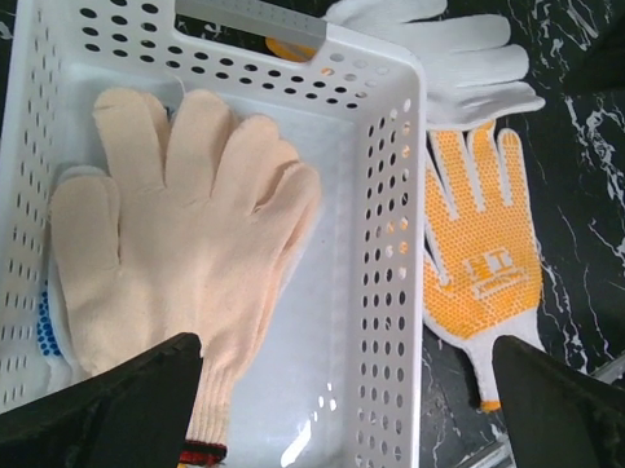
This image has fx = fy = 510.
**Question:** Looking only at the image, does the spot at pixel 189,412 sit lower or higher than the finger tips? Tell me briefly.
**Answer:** The spot at pixel 189,412 is lower in the image.

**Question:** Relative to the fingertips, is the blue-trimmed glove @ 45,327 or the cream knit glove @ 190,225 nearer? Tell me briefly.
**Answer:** The cream knit glove is closer.

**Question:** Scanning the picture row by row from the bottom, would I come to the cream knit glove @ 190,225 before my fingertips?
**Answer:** No.

